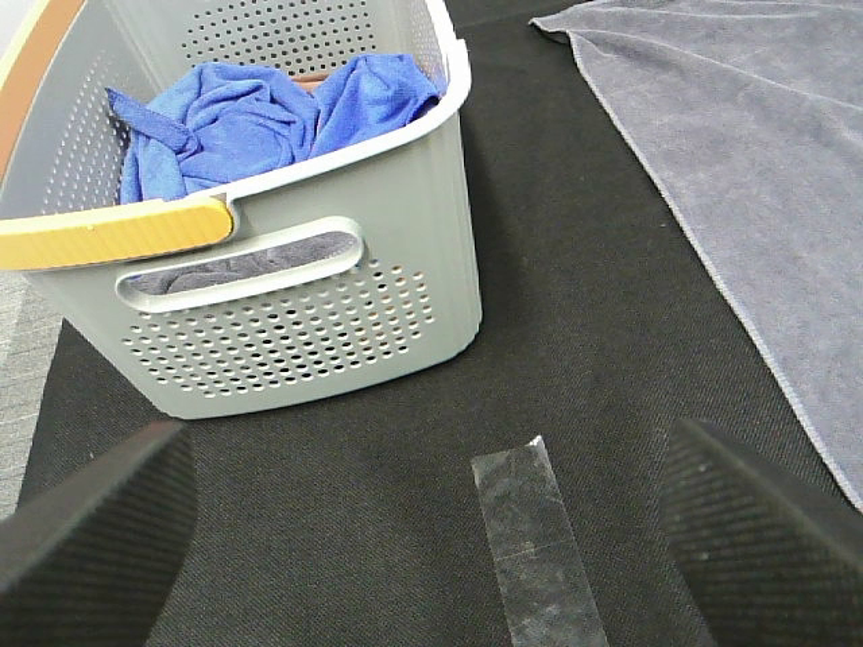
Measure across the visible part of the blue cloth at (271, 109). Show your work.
Physical size ~ 23.4 cm
Edge pixels: (130, 147), (419, 70)
Apparent size = sqrt((419 - 130)**2 + (147 - 70)**2) = 299 px
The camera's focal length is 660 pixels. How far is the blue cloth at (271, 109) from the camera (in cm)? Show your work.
Depth = focal length * physical size / apparent size = 660 * 23.4 / 299 = 51.7 cm
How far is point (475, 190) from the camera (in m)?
0.550
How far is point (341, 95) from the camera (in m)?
0.524
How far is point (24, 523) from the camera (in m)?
0.083
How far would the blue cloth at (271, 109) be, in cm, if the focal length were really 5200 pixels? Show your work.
Depth = focal length * physical size / apparent size = 5200 * 23.4 / 299 = 407.0 cm
